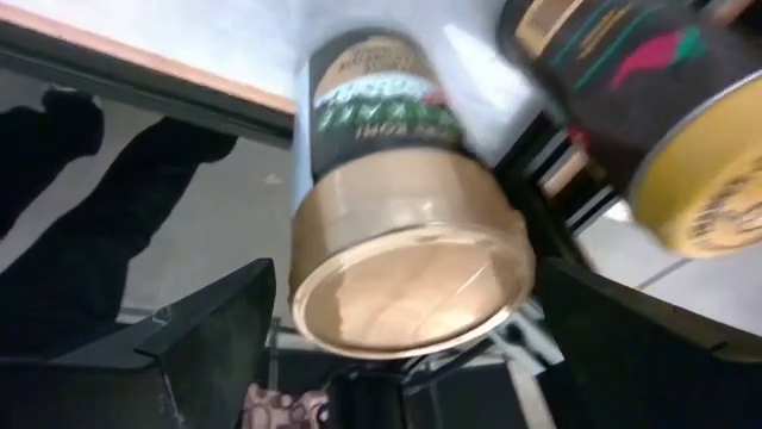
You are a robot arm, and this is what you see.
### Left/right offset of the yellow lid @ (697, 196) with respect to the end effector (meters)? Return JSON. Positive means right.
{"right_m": 0.057}

